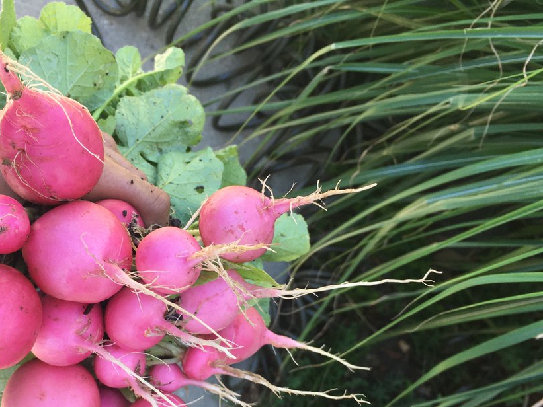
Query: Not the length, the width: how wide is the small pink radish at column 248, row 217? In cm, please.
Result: My estimate is 3.1 cm.
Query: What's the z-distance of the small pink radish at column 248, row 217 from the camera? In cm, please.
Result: Approximately 27.3 cm.
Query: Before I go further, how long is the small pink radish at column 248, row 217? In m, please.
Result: 0.078 m end to end.
